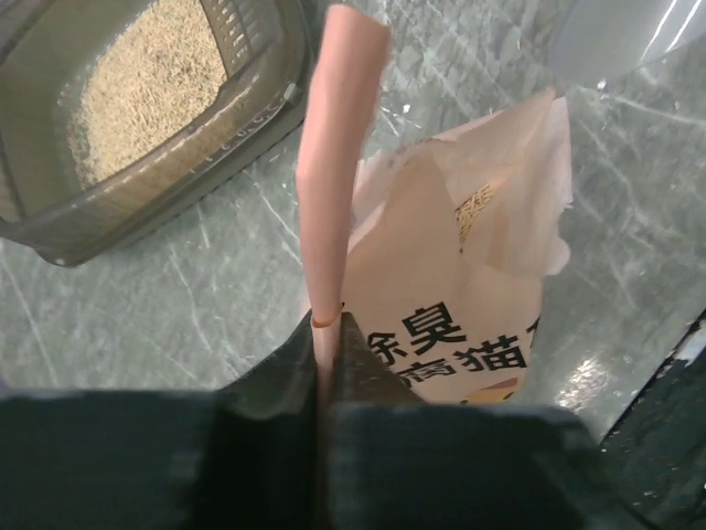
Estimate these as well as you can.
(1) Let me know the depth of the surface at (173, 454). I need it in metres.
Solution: I'd say 0.032 m.
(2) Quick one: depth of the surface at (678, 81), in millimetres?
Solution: Somewhere near 287 mm.
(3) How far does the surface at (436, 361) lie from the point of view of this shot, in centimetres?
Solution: Maybe 17.4 cm.
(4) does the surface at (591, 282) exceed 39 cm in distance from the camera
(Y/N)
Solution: N
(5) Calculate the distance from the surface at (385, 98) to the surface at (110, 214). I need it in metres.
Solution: I get 0.258 m.
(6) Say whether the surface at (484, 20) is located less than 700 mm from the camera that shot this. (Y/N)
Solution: Y
